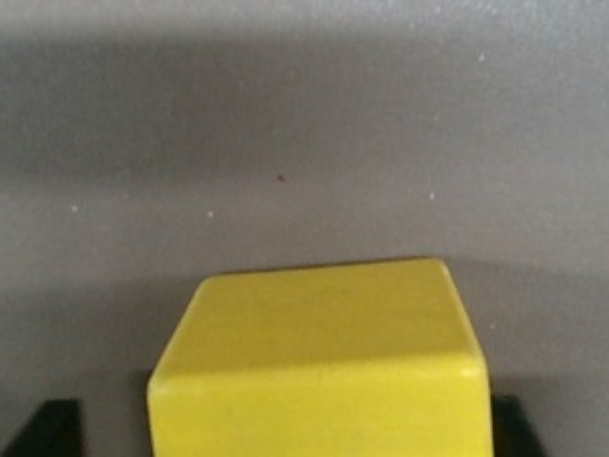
In this picture, how far from the camera is pixel [386, 91] (cm)?
Answer: 14.8
Where along the depth axis is pixel [390, 75], counting from the camera (cm)?
Answer: 14.8
What's the 3D distance pixel [145, 69] to pixel [390, 75] (cm)?
Answer: 4.7
